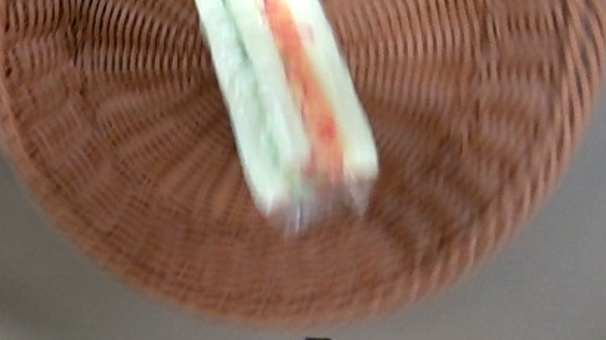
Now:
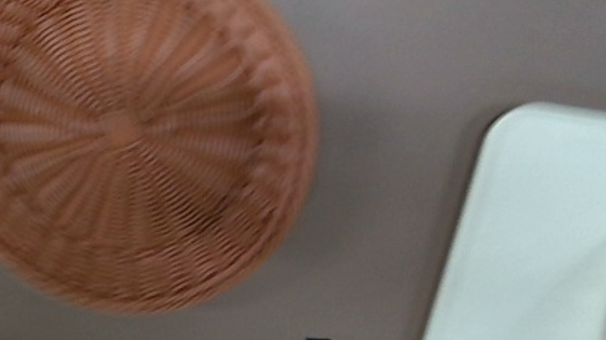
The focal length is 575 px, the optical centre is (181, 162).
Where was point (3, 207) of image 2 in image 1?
[67, 109]
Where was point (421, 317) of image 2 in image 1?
out of view
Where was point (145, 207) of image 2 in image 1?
hidden
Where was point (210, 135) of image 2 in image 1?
[390, 102]
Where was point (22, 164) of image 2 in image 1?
[111, 58]
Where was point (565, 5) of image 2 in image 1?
out of view
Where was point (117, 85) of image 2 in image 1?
out of view
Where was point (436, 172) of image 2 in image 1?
out of view
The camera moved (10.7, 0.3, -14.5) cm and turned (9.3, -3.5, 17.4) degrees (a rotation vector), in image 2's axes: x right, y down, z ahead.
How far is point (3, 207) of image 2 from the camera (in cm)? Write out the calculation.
Same point in image 1: (67, 109)
Lens distortion: small
With the camera's turn undone = (67, 109) rotated by (-9.3, 3.5, -17.4) degrees = (106, 232)
Shift in x = 106 − 3 = 103 px
Pixels from centre = 106 − 181 = -75 px
Depth = (focal length × move right − pixels from centre × move ahead) / shift = (575 × 10.7 − (-75) × (-14.5)) / 103 = (6152.5 − 1087.5) / 103 = 5065 / 103 = 49.2 cm
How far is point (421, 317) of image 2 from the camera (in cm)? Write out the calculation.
Same point in image 1: out of view, so can't triangulate
Depth ≈ 50.1 cm
